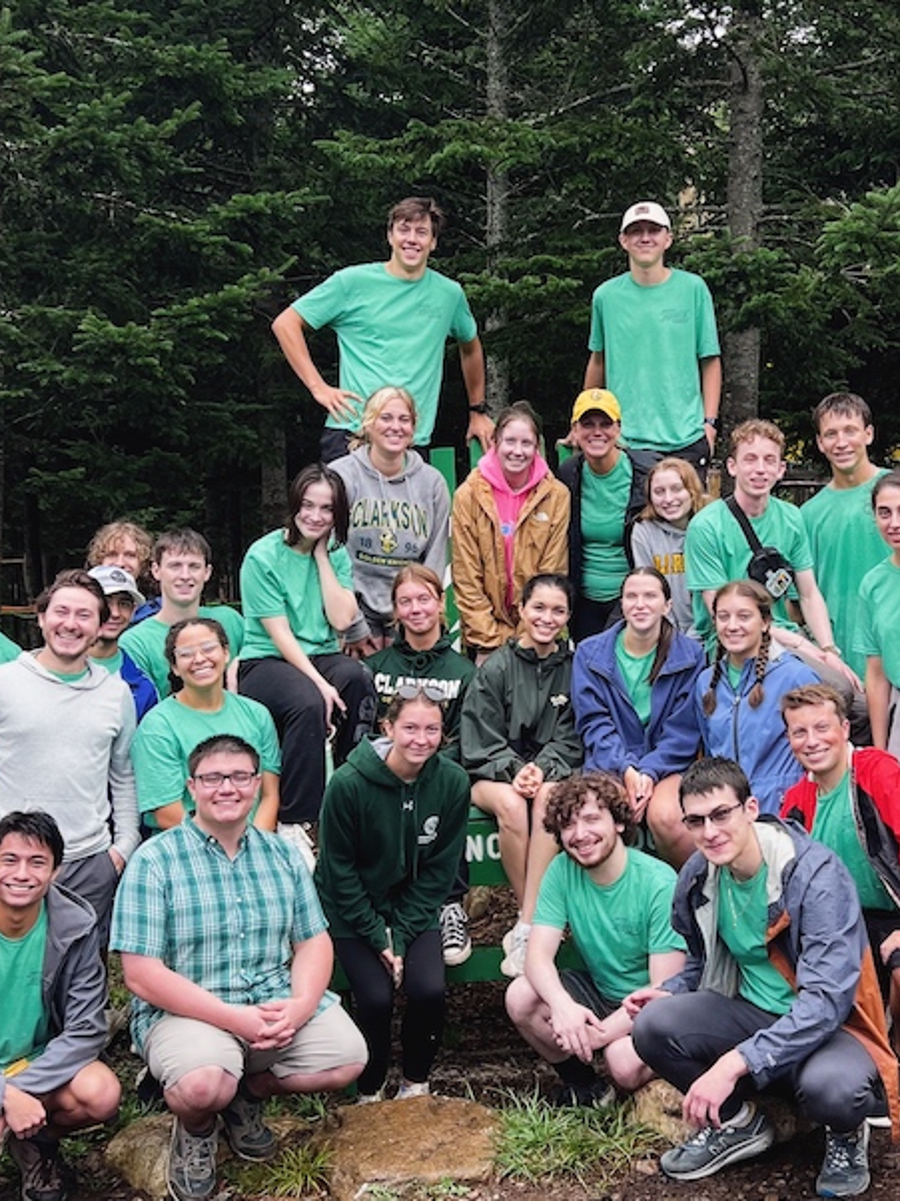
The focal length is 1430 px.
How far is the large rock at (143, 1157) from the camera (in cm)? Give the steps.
Edges: (148, 1115), (148, 1200)
Physical size ≈ 28.3 cm
Size in pixels = 1200 − 1115 = 85 px
Depth = focal length × physical size ÷ size in pixels = 1430 × 28.3 ÷ 85 = 476.1 cm
